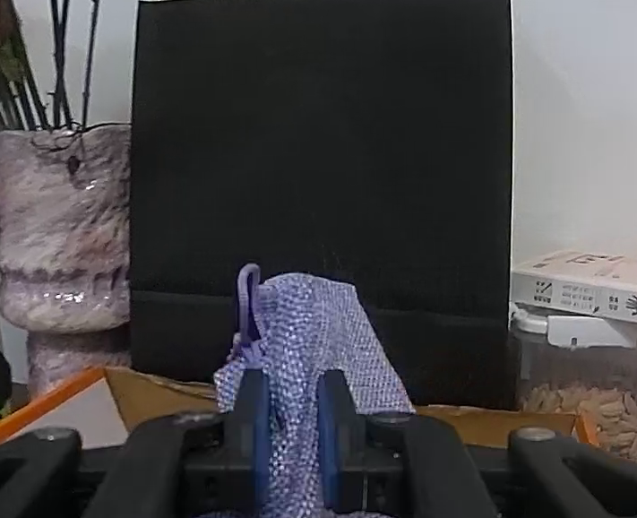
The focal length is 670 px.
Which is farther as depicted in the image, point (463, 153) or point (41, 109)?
point (41, 109)

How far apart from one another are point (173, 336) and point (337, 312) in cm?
30.2

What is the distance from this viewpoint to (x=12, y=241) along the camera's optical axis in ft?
1.465

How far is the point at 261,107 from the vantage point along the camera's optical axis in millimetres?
410

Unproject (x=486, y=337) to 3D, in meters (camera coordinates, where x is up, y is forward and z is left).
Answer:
(-0.048, 0.391, -0.101)

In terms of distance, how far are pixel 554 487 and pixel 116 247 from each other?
0.423 metres

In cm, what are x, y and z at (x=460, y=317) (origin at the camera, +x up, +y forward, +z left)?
(-3.6, 39.4, -8.6)

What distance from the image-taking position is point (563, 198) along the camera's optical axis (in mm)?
482

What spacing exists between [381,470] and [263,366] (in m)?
0.061

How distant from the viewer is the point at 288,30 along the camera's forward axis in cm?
39.8

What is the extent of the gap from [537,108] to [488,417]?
233 millimetres

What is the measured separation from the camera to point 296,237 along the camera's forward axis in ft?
1.365

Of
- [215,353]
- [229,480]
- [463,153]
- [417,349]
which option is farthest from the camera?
[215,353]

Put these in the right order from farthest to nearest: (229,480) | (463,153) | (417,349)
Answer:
1. (417,349)
2. (463,153)
3. (229,480)

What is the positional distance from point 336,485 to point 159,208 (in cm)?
36.6

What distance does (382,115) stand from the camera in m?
0.388

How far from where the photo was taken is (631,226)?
18.69 inches

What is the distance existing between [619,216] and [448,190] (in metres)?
0.182

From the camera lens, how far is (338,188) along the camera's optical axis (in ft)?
1.326

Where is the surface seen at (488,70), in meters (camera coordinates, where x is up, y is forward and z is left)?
(0.106, 0.359, -0.097)

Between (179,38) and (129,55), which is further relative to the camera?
(129,55)

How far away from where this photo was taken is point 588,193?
477 millimetres

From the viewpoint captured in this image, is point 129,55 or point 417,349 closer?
point 417,349
